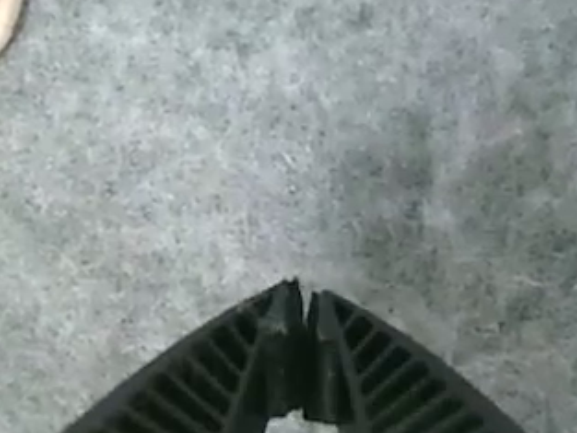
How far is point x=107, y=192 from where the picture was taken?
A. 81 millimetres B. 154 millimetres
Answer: B.
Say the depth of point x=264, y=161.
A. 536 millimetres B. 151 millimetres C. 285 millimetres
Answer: B.
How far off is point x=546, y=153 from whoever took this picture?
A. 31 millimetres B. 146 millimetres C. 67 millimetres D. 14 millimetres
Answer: B.
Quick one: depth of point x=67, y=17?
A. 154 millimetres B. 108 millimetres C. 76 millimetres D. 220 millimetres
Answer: A.
